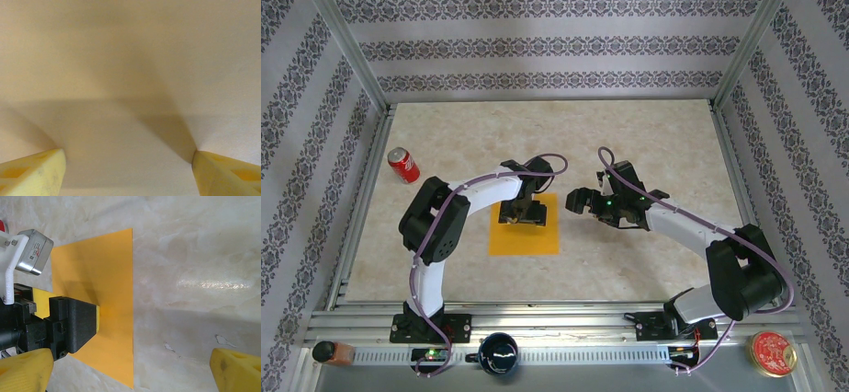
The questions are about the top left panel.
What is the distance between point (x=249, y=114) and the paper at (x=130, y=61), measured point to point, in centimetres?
Approximately 6.6 cm.
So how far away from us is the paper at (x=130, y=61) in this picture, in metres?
Approximately 0.071 m.
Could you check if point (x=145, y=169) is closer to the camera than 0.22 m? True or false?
True.
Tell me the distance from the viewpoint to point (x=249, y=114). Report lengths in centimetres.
Approximately 8.0 cm.
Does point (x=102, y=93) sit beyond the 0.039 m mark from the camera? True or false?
True.
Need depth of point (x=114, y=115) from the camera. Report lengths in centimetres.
Approximately 8.3 cm.
